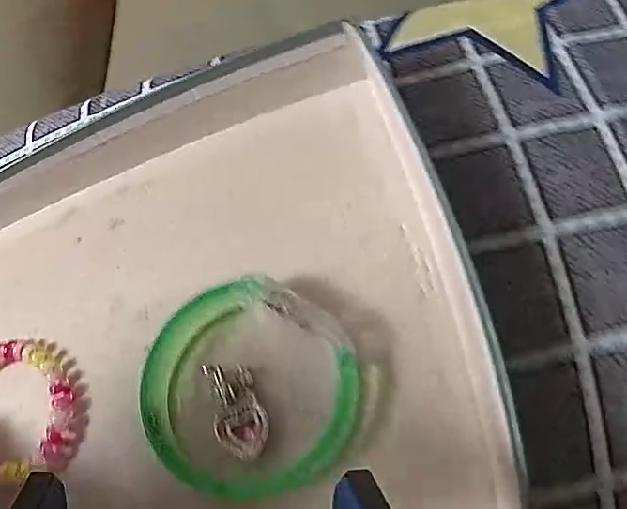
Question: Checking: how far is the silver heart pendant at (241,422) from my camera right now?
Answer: 0.18 m

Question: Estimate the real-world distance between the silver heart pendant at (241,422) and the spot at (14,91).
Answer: 0.42 m

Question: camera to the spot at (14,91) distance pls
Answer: 0.45 m

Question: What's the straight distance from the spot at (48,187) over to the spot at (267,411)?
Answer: 0.16 m

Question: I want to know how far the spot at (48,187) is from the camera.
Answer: 0.26 m

